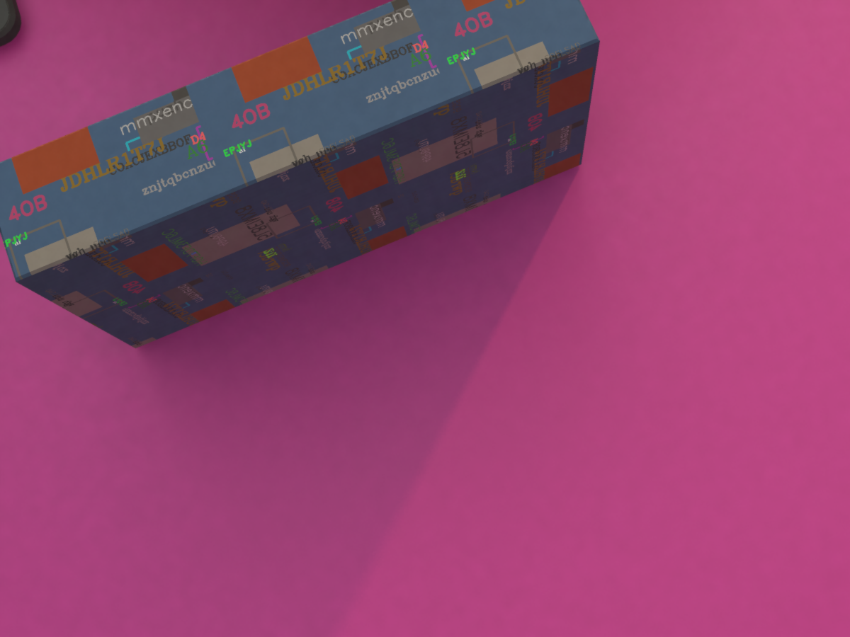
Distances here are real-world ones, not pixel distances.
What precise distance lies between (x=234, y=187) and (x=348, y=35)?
5.5 centimetres

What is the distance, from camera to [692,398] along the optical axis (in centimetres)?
37.5

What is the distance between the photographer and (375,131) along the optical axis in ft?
0.99

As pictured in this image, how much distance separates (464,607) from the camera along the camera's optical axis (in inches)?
14.39

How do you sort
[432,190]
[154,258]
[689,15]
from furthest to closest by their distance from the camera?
[689,15] → [432,190] → [154,258]

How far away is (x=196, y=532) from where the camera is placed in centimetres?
37.9

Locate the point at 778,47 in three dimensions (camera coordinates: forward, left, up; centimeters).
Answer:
(40.1, -13.2, 10.2)

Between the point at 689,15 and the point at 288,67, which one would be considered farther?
the point at 689,15

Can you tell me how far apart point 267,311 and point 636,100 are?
15.8 centimetres

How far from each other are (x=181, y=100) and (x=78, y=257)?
54mm

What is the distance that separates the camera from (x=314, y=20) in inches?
16.53

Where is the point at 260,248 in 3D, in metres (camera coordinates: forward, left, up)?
(0.351, 0.054, 0.023)

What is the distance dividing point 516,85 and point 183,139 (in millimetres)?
97

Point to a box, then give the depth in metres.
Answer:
(299, 160), 0.302 metres

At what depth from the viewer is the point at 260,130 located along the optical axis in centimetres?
30.5

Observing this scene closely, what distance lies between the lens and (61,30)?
429mm

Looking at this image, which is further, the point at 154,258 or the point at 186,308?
the point at 186,308

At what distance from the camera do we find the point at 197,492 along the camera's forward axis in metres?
0.38
